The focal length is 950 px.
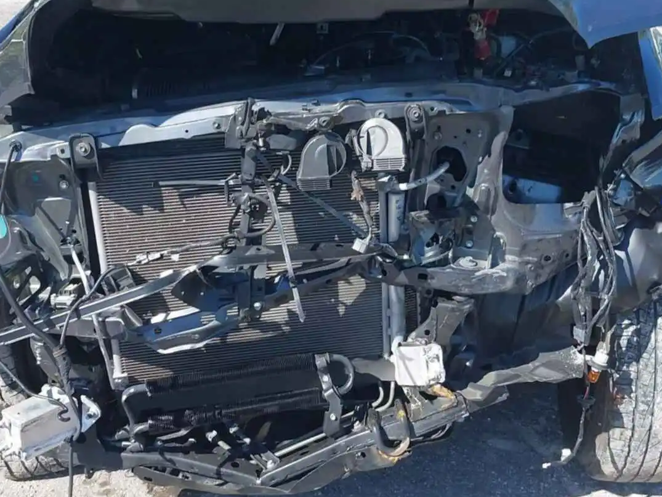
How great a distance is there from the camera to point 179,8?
2.43 meters

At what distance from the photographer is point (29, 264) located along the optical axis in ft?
8.47

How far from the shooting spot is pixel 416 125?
236 cm

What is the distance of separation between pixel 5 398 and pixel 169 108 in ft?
3.32

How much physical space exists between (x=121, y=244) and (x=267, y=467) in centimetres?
71

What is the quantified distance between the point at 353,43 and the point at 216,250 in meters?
0.87

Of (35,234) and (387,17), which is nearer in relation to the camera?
(35,234)

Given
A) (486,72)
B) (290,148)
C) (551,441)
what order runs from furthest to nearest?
1. (551,441)
2. (486,72)
3. (290,148)

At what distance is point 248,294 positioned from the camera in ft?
8.04

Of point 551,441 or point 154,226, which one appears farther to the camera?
point 551,441

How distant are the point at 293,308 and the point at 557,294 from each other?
73 cm

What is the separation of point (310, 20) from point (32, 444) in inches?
51.5

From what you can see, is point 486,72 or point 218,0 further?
point 486,72

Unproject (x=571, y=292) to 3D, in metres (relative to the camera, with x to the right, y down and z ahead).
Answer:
(0.65, 0.12, 2.58)

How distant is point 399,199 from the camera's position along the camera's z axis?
8.03ft

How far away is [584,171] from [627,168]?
0.74 feet

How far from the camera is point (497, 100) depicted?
2.43 metres

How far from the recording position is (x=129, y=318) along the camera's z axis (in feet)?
8.00

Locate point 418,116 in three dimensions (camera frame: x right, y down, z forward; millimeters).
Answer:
(217, -328, 2350)

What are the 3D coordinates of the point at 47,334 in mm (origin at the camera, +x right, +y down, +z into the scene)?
(-728, 220, 2474)

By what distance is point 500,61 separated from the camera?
291cm

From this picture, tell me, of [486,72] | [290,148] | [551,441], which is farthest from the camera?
[551,441]

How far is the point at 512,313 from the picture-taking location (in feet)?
8.89
